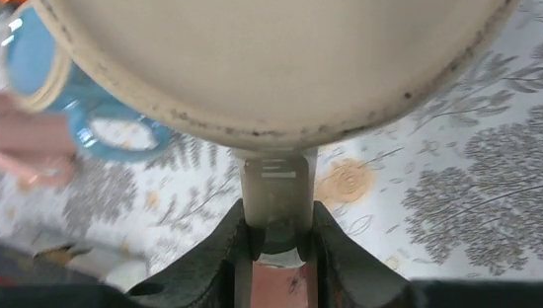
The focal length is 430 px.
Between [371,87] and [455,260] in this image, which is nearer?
[371,87]

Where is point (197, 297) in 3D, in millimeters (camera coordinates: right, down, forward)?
(-12, 23, 68)

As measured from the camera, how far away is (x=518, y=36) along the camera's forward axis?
0.24 metres

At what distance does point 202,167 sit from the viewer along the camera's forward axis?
0.37 m

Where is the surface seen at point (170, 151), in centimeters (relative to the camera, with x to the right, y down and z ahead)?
(-9.1, -0.2, 38.6)

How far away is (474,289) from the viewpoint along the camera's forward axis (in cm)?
3.3

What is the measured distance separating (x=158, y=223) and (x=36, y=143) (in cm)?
14.9

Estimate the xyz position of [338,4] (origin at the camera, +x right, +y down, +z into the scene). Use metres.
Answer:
(0.013, -0.028, 0.080)

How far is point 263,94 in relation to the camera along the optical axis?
8.3 cm

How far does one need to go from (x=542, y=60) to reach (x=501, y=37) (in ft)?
0.09

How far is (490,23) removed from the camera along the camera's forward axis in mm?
76

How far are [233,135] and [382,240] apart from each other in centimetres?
22.4

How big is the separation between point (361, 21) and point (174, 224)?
0.33 meters

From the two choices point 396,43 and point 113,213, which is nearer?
point 396,43

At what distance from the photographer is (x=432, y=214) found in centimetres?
26.7

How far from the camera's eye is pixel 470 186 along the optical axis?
0.26m

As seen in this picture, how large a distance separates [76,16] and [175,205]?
1.026ft

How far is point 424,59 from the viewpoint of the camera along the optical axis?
79mm

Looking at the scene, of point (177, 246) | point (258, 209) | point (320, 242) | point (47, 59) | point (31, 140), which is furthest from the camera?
point (31, 140)

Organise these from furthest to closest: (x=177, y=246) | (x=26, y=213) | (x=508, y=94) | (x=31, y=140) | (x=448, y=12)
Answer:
1. (x=26, y=213)
2. (x=31, y=140)
3. (x=177, y=246)
4. (x=508, y=94)
5. (x=448, y=12)

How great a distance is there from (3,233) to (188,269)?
0.55 meters

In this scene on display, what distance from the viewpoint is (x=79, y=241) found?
447 mm

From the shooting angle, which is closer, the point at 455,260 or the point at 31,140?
the point at 455,260
